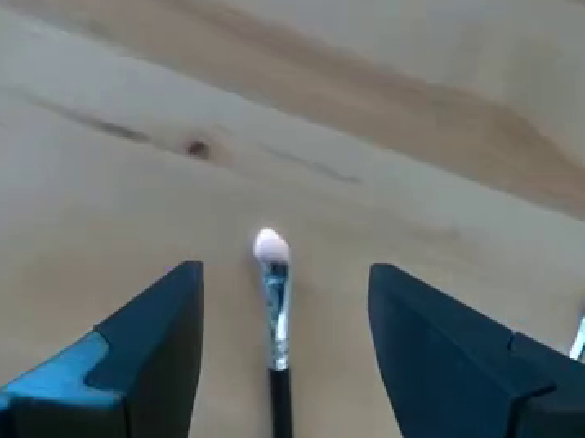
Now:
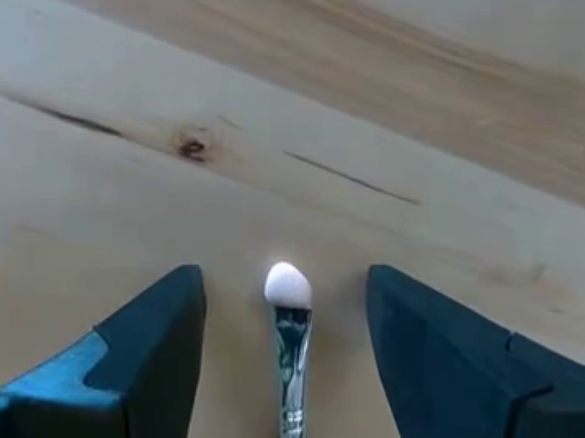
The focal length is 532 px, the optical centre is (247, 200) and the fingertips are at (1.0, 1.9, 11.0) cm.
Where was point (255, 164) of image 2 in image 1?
[241, 157]
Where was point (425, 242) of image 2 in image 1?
[370, 212]
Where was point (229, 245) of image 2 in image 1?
[226, 219]
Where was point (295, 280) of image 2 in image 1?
[277, 243]
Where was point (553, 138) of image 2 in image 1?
[455, 135]
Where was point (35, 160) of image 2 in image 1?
[82, 160]
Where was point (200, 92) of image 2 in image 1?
[202, 109]
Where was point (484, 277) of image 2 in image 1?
[416, 237]
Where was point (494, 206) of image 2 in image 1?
[417, 185]
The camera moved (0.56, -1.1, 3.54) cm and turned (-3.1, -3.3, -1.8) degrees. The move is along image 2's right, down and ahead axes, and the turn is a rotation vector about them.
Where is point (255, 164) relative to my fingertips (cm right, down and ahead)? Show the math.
In image 1: (241, 157)
Lens distortion: small
Corrected for the turn = (241, 157) rotated by (3.1, 3.3, 1.8) degrees = (274, 128)
Disparity in y = 128 - 164 = -36 px
Pixels from centre = 128 - 200 = -72 px
Depth = (focal length · move down - pixels from centre · move ahead) / disparity = (532 · (-1.1) - (-72) · 3.54) / (-36) = (-585.2 - (-254.88)) / (-36) = -330.32 / (-36) = 9.2 cm
Right of the camera = (x - centre x) · depth / focal length = (255 - 247) · 9.2 / 532 = 0.1 cm
Down from the camera = (y - centre y) · depth / focal length = (164 - 200) · 9.2 / 532 = -0.6 cm
Offset = (right, down, depth) - fingertips = (0.1, -0.6, 9.2) - (1.0, 1.9, 11.0) = (-0.9, -2.5, -1.8) cm
Between the fingers? no
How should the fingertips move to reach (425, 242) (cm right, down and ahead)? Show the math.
In image 1: (370, 212)
Lens distortion: small
Corrected for the turn = (370, 212) rotated by (3.1, 3.3, 1.8) degrees = (403, 188)
Disparity in y = 188 - 242 = -54 px
Pixels from centre = 188 - 200 = -12 px
Depth = (focal length · move down - pixels from centre · move ahead) / disparity = (532 · (-1.1) - (-12) · 3.54) / (-54) = (-585.2 - (-42.48)) / (-54) = -542.72 / (-54) = 10.1 cm
Right of the camera = (x - centre x) · depth / focal length = (425 - 247) · 10.1 / 532 = 3.4 cm
Down from the camera = (y - centre y) · depth / focal length = (242 - 200) · 10.1 / 532 = 0.8 cm
Offset = (right, down, depth) - fingertips = (3.4, 0.8, 10.1) - (1.0, 1.9, 11.0) = (2.4, -1.1, -0.9) cm
Between the fingers? maybe
